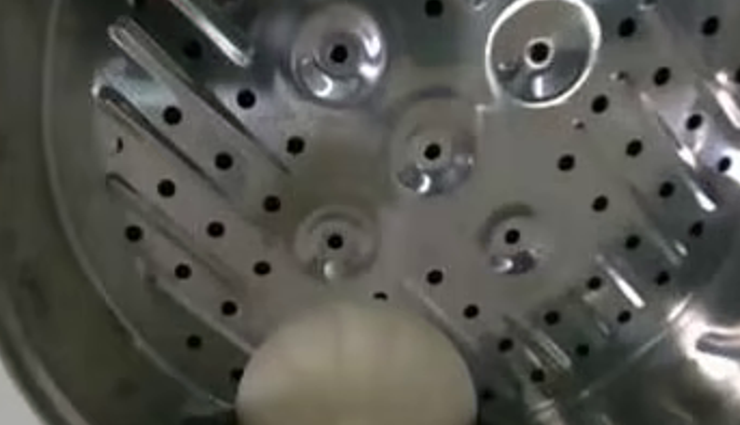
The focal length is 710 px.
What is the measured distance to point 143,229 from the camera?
0.270 m

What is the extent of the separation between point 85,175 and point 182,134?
40mm

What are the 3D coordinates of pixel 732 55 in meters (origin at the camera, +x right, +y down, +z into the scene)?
(0.133, -0.058, 0.274)

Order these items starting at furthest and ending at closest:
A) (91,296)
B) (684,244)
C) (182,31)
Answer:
(684,244), (91,296), (182,31)

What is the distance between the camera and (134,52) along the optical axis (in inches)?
9.57

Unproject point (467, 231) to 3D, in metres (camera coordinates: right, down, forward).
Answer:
(0.039, 0.008, 0.289)

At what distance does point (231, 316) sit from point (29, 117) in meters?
0.111

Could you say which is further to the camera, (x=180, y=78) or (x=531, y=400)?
(x=531, y=400)

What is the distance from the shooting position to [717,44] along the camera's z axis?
0.272 m

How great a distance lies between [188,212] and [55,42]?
0.076 metres

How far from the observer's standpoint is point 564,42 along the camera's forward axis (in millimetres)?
263

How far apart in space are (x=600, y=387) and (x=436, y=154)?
13.7 centimetres

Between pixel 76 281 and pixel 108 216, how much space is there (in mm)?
27

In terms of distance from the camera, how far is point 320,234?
281mm

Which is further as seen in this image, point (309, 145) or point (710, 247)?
point (710, 247)

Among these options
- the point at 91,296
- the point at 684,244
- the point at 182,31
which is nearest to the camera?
the point at 182,31

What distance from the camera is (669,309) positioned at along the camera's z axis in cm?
31.3

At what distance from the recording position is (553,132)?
0.277m

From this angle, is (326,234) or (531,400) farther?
(531,400)

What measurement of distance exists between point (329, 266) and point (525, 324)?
3.58 inches

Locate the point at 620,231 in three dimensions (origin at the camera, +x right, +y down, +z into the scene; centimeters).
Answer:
(10.2, 0.8, 29.7)

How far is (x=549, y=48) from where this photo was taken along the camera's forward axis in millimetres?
264

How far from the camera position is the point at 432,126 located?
27.0cm
